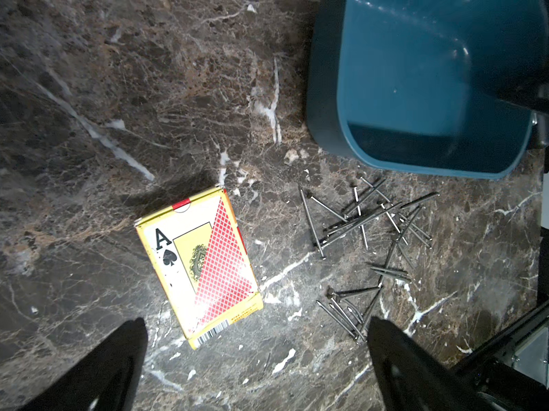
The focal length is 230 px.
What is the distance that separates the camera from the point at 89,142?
145 millimetres

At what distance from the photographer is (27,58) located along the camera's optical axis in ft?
0.416

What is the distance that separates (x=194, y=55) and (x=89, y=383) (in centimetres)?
19.1

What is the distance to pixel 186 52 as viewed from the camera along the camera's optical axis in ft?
0.556

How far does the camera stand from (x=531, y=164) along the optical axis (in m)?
0.485

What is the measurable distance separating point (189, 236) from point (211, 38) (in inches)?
5.79

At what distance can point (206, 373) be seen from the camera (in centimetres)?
20.1

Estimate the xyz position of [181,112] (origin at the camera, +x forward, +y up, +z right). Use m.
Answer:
(0.172, 0.067, -0.072)

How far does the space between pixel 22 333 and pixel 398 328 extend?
0.215 meters

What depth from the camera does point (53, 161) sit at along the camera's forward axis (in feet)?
0.450

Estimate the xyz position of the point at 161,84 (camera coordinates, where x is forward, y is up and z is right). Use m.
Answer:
(0.163, 0.084, -0.084)

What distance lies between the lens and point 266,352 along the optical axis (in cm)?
22.9

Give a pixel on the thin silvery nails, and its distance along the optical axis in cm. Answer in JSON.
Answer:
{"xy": [362, 227], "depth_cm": 27.6}

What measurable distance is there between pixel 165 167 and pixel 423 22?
1.005ft

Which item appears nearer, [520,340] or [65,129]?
[65,129]

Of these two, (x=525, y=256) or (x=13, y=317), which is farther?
(x=525, y=256)

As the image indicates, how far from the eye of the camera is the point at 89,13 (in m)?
0.139

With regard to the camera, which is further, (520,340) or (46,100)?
(520,340)
